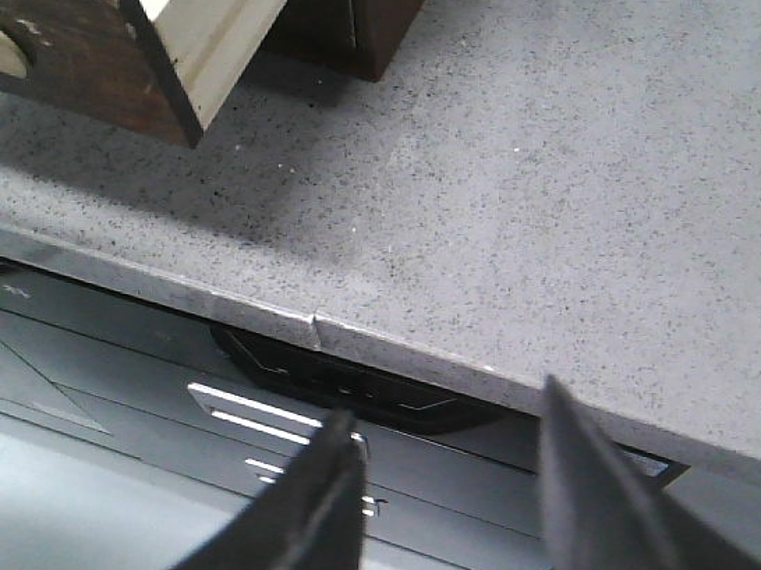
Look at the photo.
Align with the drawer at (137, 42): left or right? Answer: left
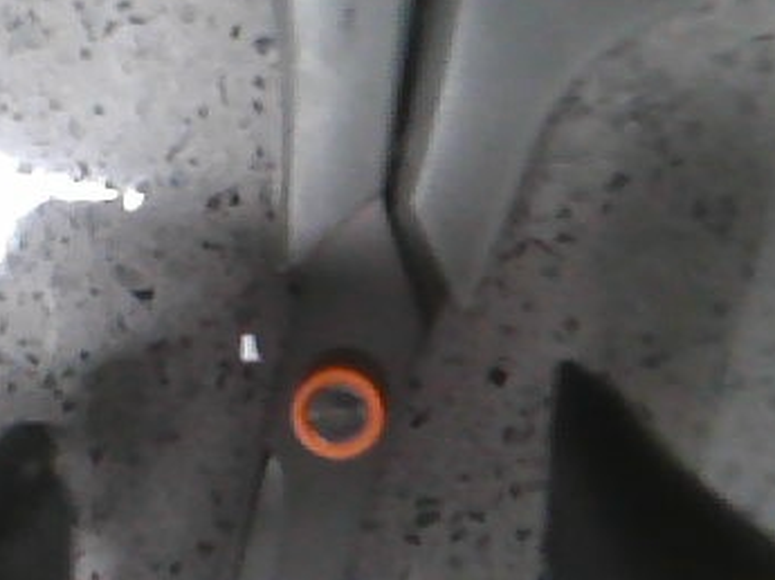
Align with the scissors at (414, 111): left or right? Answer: right
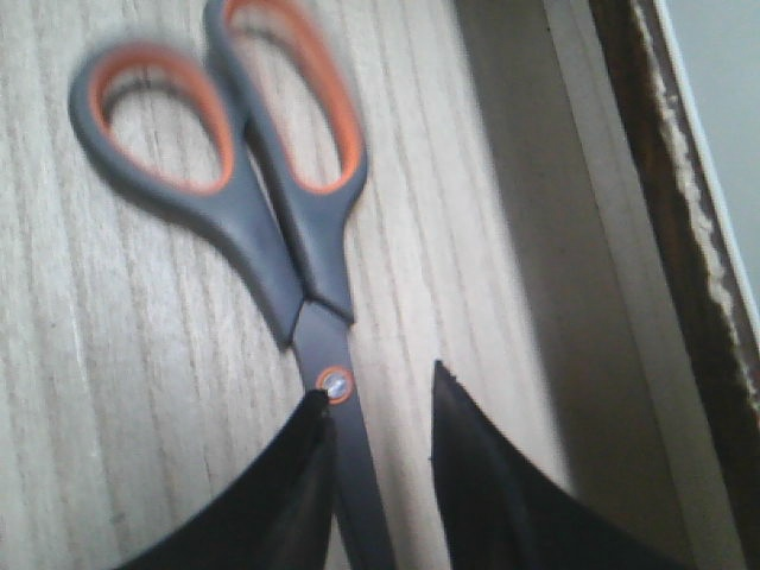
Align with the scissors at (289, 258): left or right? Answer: left
